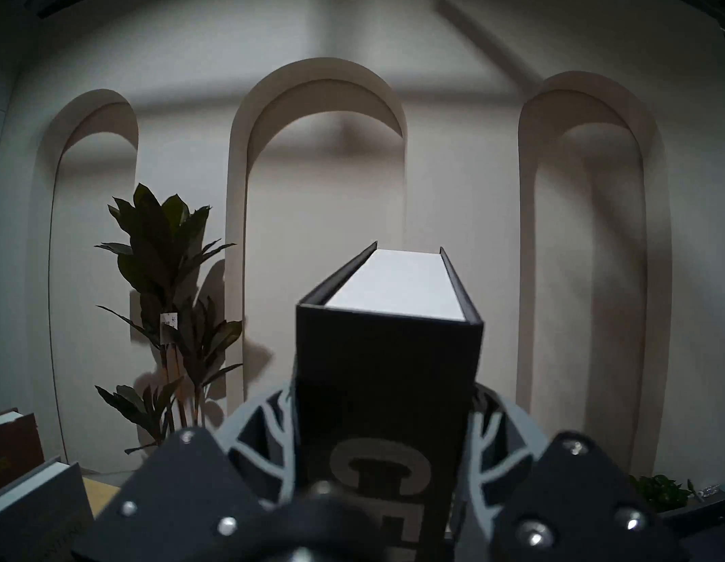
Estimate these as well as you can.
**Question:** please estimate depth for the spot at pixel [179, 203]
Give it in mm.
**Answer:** About 1170 mm.

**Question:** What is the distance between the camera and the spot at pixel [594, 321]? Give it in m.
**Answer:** About 1.515 m.

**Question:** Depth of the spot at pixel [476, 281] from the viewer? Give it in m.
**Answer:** About 1.374 m.

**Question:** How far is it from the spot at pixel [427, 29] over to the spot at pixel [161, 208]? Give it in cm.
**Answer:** About 138.9 cm.

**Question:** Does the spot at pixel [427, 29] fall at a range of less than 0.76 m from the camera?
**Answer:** No.

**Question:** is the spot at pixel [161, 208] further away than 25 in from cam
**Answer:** Yes.

